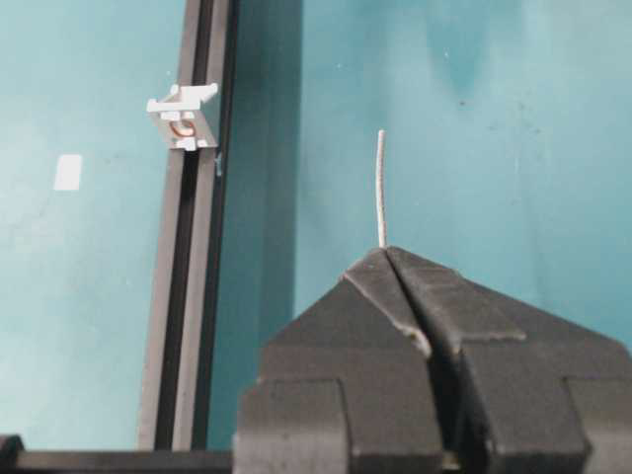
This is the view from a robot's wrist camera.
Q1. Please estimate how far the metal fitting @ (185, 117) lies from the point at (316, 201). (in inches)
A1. 2.9

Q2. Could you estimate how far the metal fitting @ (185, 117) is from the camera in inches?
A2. 9.1

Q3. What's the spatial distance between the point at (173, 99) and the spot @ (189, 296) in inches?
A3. 3.1

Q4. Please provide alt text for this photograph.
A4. A dark gripper holds a thin strand above a blue-green surface, beside a grooved rail bearing a small, light-coloured fitting.

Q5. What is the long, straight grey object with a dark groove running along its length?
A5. It is a rail.

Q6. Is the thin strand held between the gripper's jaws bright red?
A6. No, the thin strand held between the jaws is whitish.

